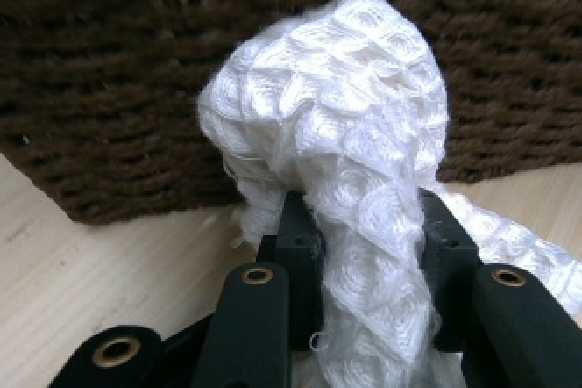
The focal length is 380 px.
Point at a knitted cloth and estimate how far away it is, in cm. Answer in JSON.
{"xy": [321, 106], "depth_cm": 7.8}
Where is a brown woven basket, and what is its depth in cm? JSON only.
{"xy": [90, 55], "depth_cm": 9.8}
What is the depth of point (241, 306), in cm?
6.2
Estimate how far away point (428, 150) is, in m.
0.094
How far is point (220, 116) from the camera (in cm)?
8.6
